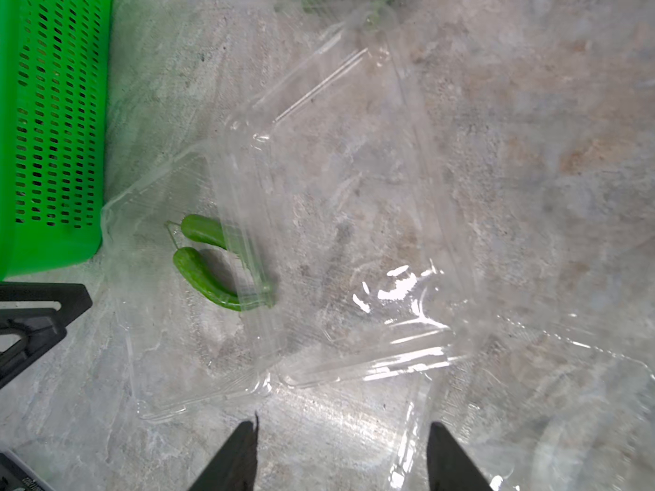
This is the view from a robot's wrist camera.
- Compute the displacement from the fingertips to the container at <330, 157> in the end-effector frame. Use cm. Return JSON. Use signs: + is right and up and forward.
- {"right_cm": -1.5, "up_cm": 4.4, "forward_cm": 19.1}
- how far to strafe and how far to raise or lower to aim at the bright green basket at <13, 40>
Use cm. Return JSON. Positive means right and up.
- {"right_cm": -27.1, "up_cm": 12.3}
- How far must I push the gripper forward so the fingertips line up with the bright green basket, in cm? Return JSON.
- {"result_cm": 23.4}
